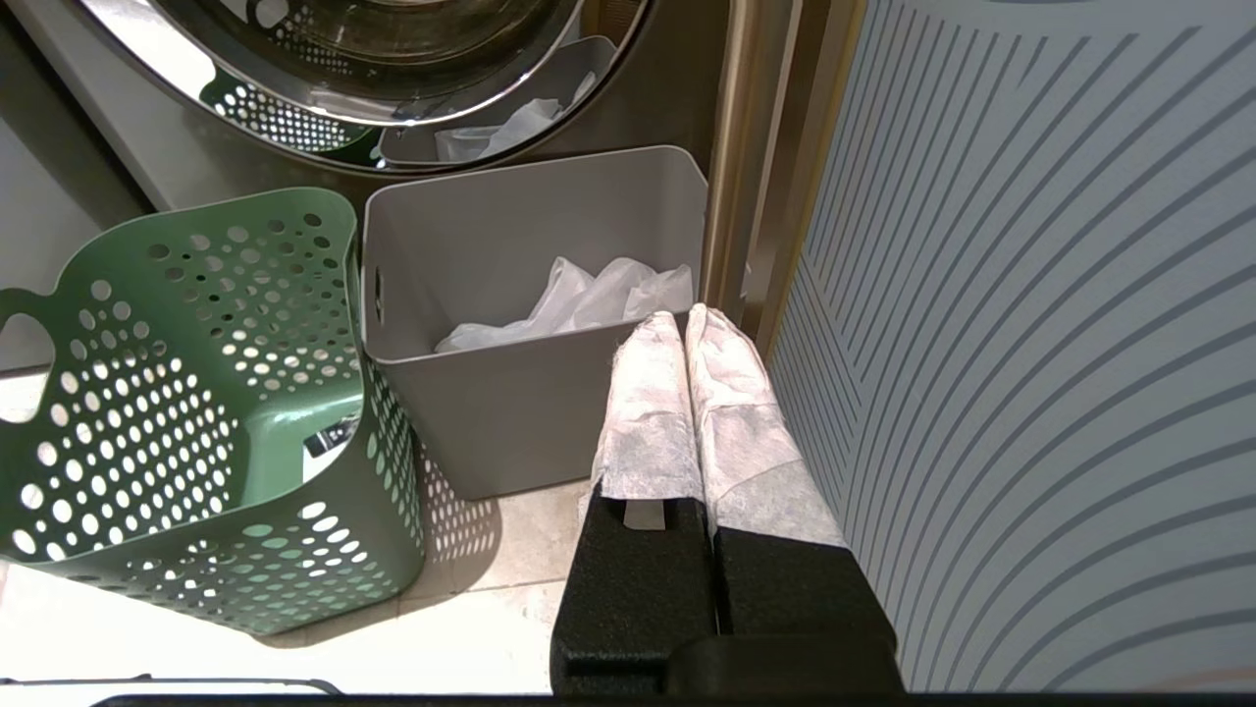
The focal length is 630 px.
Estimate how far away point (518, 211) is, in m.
0.750
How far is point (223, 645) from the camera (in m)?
0.670
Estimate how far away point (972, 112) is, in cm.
23.0
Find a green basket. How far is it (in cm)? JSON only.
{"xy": [163, 507], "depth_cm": 64.4}
